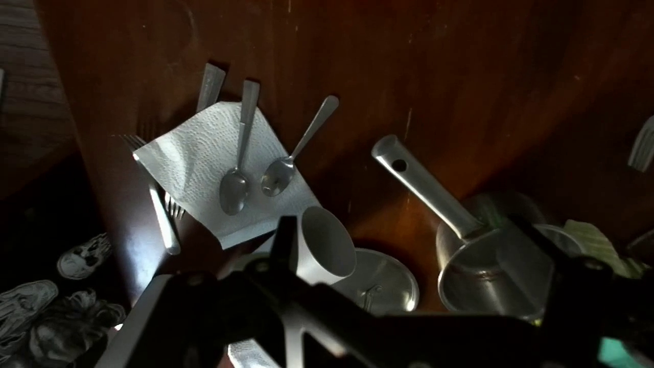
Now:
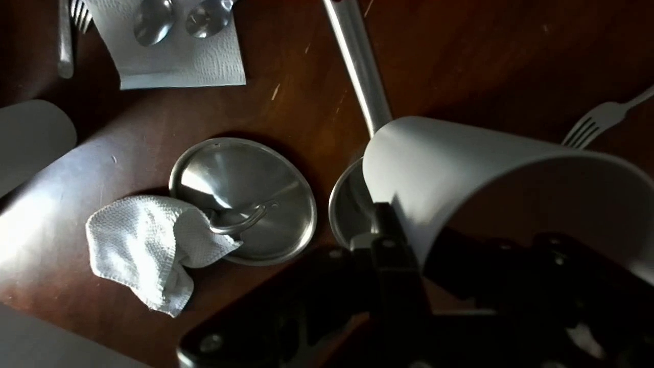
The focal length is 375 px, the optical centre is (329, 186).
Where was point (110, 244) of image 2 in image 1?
[251, 360]
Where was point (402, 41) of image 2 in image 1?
[447, 132]
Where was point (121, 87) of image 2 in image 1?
[223, 247]
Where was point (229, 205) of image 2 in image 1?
hidden
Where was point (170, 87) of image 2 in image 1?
[261, 233]
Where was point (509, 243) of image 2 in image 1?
on the gripper
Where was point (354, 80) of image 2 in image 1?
[431, 204]
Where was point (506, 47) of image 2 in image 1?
[545, 104]
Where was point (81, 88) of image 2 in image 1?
[189, 257]
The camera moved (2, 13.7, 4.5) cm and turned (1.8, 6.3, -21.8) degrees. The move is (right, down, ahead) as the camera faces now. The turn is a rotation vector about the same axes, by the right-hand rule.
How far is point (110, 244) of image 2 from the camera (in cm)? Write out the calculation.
Match in image 1: (251, 360)
Lens distortion: small
Corrected for the turn = (251, 360) rotated by (-1.8, -6.3, 21.8) degrees = (141, 330)
Parallax in y = 330 − 244 = 86 px
Pixels from centre = 330 − 186 = 144 px
Depth = (focal length × move down − pixels from centre × move ahead) ÷ parallax = (375 × 13.7 − 144 × 4.5) ÷ 86 = (5137.5 − 648) ÷ 86 = 4489.5 ÷ 86 = 52.2 cm
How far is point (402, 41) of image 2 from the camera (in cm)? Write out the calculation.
Match in image 1: (447, 132)
Lens distortion: small
Corrected for the turn = (447, 132) rotated by (-1.8, -6.3, 21.8) degrees = (413, 184)
Parallax in y = 184 − 41 = 143 px
Pixels from centre = 184 − 186 = -2 px
Depth = (focal length × move down − pixels from centre × move ahead) ÷ parallax = (375 × 13.7 − (-2) × 4.5) ÷ 143 = (5137.5 − (-9)) ÷ 143 = 5146.5 ÷ 143 = 36.0 cm
